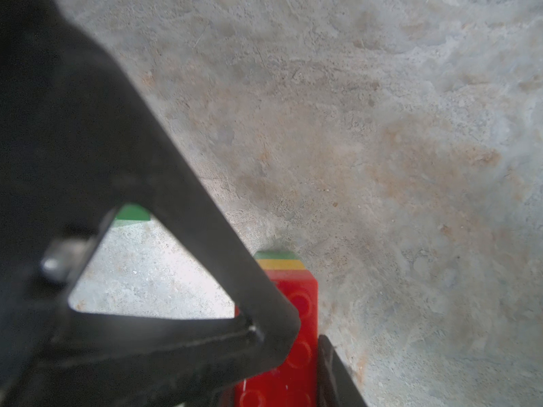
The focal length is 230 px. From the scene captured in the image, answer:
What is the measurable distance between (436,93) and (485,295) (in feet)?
0.507

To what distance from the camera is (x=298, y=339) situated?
0.078m

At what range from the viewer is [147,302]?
0.611 feet

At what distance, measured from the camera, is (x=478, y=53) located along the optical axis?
7.44 inches

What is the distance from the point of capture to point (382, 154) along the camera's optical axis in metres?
0.186

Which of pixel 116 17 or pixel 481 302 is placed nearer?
pixel 481 302

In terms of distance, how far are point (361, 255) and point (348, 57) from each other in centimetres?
15.3

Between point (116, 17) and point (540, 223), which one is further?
point (116, 17)

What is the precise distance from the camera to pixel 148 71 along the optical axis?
0.203m

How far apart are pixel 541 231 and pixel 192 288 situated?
27.9 centimetres

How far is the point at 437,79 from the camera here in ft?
0.620

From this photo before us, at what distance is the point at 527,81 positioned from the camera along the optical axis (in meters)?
0.185

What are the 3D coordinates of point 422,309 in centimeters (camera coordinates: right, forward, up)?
(11.8, 17.5, -7.8)

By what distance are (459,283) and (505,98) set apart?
14.3 cm

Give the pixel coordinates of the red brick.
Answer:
(300, 306)

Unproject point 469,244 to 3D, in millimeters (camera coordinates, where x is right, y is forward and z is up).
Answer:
(156, 177, -31)

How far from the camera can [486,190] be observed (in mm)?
180
